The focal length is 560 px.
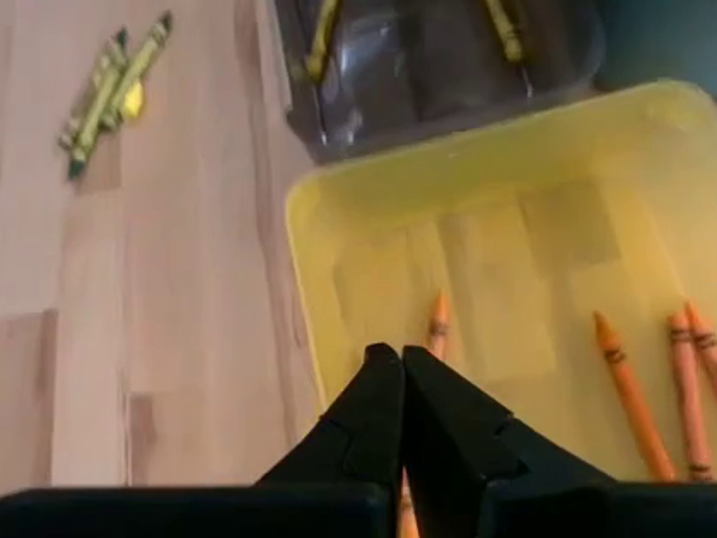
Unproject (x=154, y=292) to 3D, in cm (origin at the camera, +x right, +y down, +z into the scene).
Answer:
(-11.5, 1.3, 31.0)

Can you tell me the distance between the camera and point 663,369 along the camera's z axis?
26.1cm

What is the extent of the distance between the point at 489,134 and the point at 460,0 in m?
0.143

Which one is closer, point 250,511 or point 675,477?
point 250,511

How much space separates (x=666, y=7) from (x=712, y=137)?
0.188 feet

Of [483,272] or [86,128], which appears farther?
[86,128]

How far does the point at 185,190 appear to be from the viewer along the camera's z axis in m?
0.329

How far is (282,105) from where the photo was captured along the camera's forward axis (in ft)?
1.115

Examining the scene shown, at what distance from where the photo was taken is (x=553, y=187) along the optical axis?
29.7 cm

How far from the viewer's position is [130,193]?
33.3 cm

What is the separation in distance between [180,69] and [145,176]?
0.259 feet

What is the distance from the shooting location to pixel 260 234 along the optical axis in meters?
0.313

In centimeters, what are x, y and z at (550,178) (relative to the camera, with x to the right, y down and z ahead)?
(10.1, -4.8, 29.2)

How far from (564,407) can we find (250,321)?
0.164 metres

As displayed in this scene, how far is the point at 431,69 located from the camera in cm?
33.2

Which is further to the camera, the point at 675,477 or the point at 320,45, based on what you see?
the point at 320,45

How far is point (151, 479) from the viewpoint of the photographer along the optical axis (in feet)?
0.907
